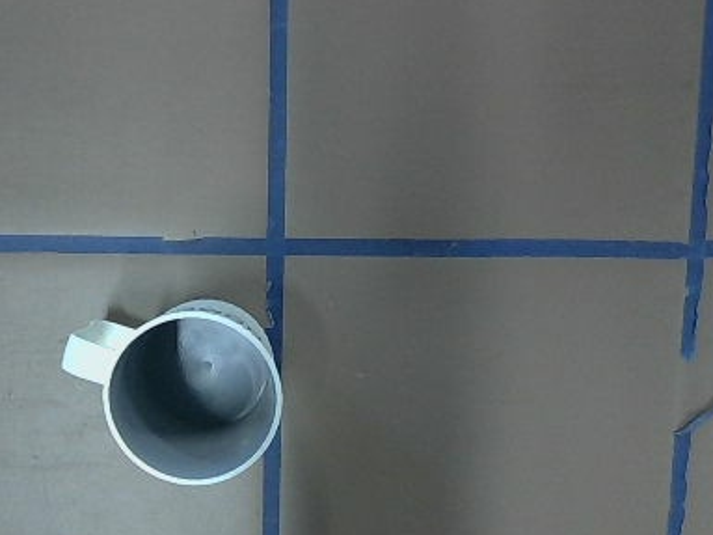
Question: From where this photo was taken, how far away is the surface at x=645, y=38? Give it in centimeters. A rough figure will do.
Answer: I'd estimate 50 cm.

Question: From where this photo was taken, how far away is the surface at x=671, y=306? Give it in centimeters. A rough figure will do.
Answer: I'd estimate 51 cm.

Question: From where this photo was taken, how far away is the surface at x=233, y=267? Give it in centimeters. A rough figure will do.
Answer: I'd estimate 48 cm.

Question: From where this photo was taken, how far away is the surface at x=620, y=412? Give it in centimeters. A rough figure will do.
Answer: I'd estimate 51 cm.

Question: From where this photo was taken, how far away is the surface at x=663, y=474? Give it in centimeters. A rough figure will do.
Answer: I'd estimate 52 cm.

